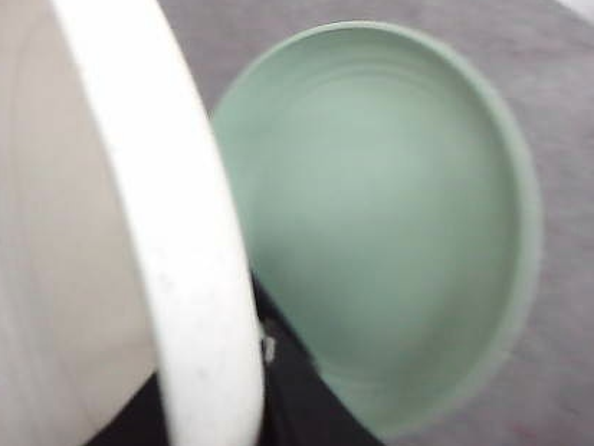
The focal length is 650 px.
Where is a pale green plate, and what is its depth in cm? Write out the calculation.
Pixel: (378, 161)
Opposite edges: (285, 42), (495, 367)
Size in pixels = sqrt((495 - 285)^2 + (367 - 42)^2) = 387 px
Physical size: about 18.2 cm
Depth = focal length * physical size / size in pixels = 650 * 18.2 / 387 = 30.6 cm
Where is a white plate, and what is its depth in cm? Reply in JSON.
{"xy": [81, 233], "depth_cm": 18.0}
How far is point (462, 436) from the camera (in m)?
0.372
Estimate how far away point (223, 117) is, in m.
0.367
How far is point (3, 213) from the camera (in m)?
0.219
